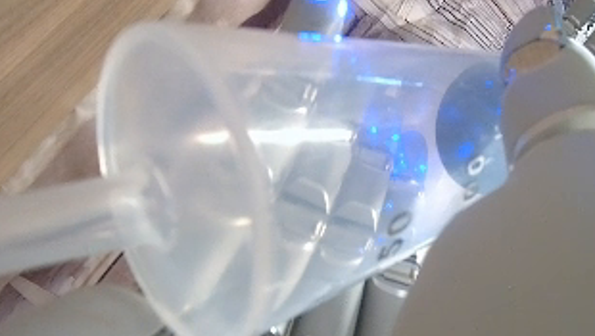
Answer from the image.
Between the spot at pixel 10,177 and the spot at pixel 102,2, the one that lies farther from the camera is the spot at pixel 10,177.
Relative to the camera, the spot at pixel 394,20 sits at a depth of 75.0 centimetres.
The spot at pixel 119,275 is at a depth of 50.9 centimetres.
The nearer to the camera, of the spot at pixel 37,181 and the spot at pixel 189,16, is the spot at pixel 37,181.
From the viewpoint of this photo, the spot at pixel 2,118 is 44.0 centimetres away.
